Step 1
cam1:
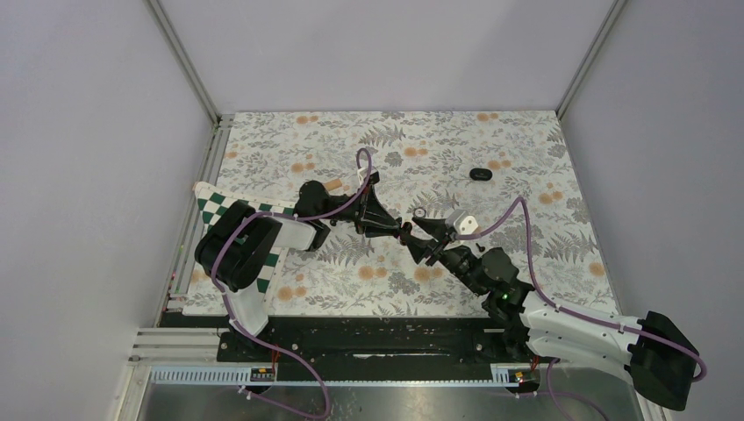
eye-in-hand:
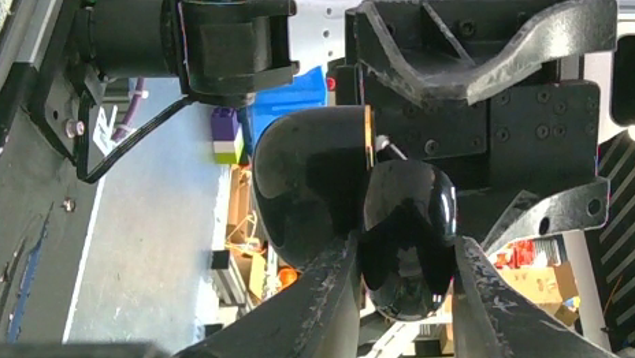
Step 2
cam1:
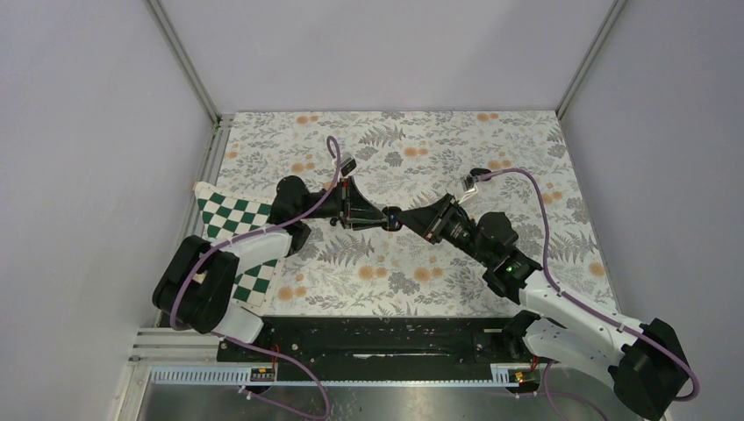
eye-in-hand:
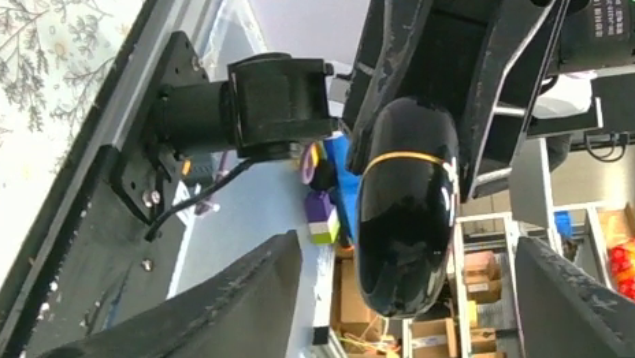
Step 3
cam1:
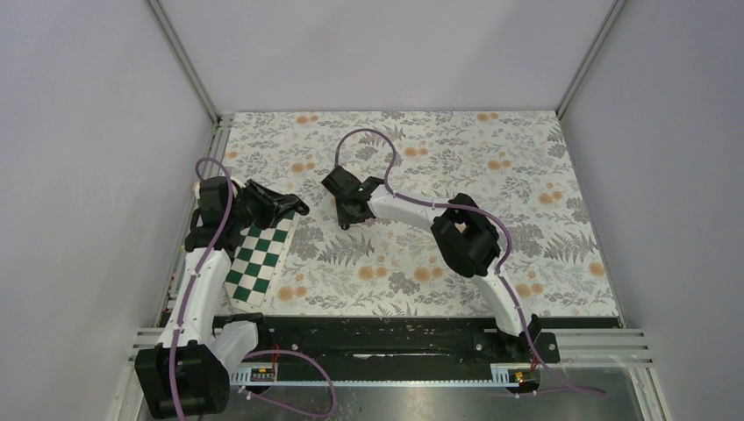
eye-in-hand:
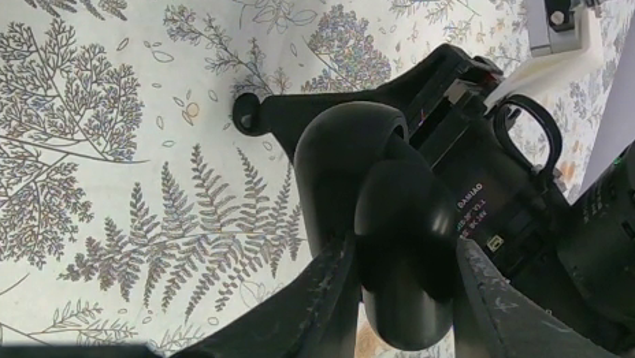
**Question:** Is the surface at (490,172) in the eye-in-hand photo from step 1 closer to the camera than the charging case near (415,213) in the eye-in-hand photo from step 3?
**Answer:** no

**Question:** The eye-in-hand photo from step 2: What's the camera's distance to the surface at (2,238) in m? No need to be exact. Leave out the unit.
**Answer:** 0.37

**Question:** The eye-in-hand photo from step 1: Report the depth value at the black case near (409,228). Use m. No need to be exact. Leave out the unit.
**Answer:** 0.12

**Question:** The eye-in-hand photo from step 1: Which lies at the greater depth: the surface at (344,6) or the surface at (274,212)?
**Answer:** surface at (344,6)

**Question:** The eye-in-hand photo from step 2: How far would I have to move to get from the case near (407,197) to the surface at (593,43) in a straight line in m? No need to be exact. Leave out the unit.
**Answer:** 0.20

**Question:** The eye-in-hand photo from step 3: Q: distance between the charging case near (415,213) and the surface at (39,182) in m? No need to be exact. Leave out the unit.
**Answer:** 0.20

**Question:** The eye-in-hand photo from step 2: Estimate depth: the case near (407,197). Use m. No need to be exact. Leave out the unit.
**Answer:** 0.12

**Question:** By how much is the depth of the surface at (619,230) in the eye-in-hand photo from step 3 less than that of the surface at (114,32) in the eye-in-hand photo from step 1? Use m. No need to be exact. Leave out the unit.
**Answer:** 0.27

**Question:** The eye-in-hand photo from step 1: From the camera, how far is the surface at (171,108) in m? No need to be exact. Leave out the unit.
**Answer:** 0.49

